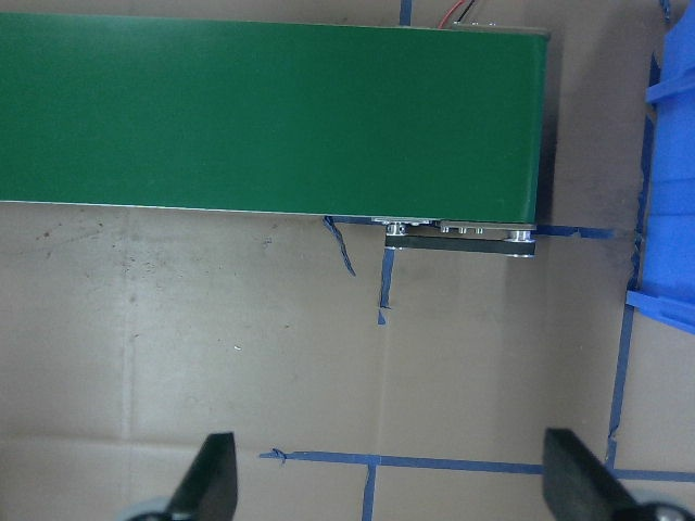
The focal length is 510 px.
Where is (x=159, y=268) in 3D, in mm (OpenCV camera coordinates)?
(-184, 8, 487)

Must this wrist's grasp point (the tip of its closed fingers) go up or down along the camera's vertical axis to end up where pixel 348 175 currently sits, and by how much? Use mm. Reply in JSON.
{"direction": "up", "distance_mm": 127}

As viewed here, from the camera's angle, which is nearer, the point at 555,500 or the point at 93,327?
the point at 555,500

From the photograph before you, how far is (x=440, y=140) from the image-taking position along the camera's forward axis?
407mm

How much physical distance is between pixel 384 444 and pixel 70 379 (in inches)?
12.52

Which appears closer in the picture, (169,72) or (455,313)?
(169,72)

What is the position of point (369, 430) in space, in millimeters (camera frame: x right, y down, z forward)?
(20, 169, 501)

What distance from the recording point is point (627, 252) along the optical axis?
1.592ft

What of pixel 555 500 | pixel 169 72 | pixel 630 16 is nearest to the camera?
pixel 555 500

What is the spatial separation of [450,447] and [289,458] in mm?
161

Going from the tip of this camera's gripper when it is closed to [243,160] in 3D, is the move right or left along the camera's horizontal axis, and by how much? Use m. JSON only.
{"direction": "left", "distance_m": 0.097}

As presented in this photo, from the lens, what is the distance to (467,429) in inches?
19.73

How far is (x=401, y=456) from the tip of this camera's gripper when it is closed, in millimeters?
373

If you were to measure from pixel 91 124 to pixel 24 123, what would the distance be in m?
0.056

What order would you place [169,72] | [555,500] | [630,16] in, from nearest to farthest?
[555,500] → [169,72] → [630,16]

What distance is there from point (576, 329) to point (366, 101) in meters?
0.297

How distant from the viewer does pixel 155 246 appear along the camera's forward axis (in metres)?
0.485

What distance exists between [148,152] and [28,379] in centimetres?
27.2

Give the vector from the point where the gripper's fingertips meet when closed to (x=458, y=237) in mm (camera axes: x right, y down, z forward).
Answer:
(79, -77, 262)

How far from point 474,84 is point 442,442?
1.106 ft

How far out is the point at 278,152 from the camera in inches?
16.03

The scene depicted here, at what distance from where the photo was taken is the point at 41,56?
0.404m

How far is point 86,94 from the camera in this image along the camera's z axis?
405 millimetres

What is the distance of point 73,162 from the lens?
40.8 centimetres

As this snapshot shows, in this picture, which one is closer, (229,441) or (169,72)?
(229,441)

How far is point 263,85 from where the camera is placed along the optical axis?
1.323ft

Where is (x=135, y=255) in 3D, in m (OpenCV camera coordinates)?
(-0.206, -0.005, 0.486)
